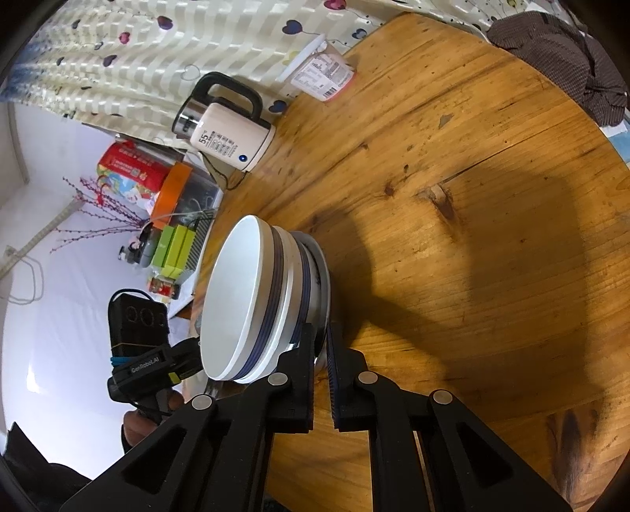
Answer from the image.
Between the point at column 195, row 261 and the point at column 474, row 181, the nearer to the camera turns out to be the point at column 474, row 181.
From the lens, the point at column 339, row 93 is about 12.4 in away.
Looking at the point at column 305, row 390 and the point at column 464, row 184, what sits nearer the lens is the point at column 305, row 390.
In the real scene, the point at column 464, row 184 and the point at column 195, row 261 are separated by 30.2 in, point to point.
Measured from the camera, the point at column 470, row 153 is 4.8 in away.
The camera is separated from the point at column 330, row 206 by 9.1 in.
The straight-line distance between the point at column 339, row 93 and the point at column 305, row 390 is 15.9 in.
